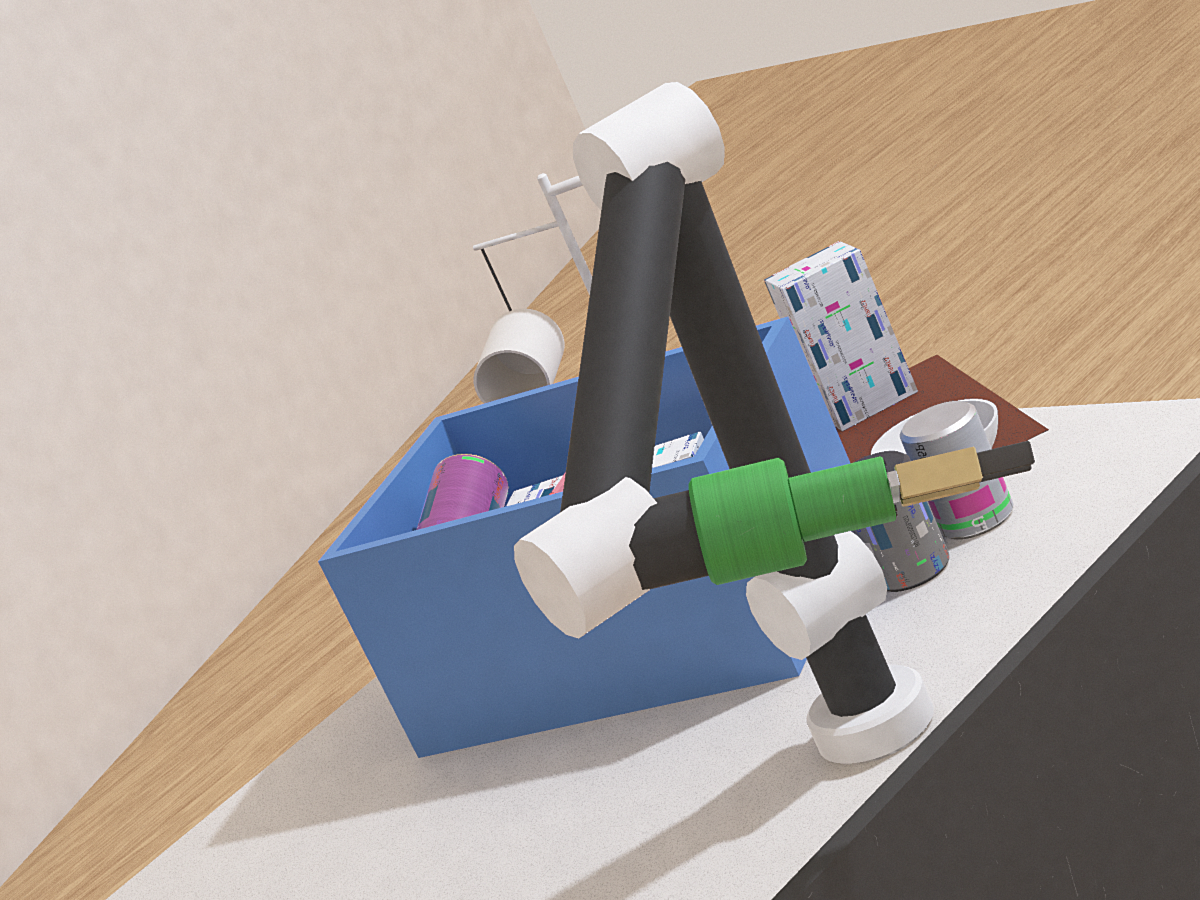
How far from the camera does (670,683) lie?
2215 mm

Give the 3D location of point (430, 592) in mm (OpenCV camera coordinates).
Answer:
(-154, 130, 2251)

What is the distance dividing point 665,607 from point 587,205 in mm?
5348

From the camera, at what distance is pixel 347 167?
20.980 ft

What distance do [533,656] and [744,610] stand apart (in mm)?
214

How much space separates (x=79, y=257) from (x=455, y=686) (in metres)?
3.353

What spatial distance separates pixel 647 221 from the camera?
5.766ft

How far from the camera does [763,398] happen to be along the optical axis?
1.882m

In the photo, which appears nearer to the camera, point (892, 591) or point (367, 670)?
point (892, 591)

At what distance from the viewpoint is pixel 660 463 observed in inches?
91.37

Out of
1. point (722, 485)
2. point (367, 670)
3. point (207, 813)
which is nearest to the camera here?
point (722, 485)

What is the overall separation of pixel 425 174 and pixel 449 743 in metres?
4.515

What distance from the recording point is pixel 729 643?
2.176m

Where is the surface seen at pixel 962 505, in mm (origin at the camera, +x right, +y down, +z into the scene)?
(331, 51, 2263)

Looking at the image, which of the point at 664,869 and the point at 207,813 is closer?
the point at 664,869

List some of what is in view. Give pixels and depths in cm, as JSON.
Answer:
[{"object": "can", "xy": [949, 436], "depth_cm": 224.0}]

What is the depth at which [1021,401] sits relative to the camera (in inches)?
193.30

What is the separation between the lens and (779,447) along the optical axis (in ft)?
6.227
